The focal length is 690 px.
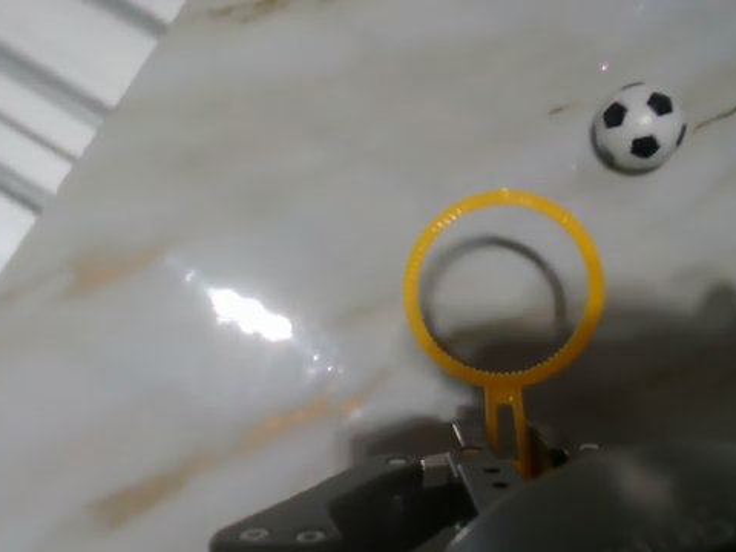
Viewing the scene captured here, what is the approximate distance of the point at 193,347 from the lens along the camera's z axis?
288mm

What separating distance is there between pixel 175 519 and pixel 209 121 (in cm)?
16.5

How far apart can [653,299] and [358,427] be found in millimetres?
139

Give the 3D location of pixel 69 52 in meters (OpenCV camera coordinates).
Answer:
(-0.127, -0.095, 0.300)

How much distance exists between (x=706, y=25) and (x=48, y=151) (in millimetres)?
293

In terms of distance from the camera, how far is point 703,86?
12.15 inches

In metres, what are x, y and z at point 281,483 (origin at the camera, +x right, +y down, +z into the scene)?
(-0.035, 0.085, 0.284)

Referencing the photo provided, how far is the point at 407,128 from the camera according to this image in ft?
0.990

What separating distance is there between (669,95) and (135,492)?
26.6cm

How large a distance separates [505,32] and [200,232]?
0.524 ft

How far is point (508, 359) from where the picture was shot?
0.293 metres

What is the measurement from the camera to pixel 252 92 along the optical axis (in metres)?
0.301

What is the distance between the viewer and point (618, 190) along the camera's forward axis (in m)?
0.302

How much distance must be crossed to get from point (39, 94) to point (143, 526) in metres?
0.184

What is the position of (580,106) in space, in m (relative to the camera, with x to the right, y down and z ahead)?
(0.094, -0.075, 0.306)

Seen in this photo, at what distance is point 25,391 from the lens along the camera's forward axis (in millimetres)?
284

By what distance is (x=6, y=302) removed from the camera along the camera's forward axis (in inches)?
11.33

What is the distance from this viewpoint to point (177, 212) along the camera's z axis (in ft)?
0.965
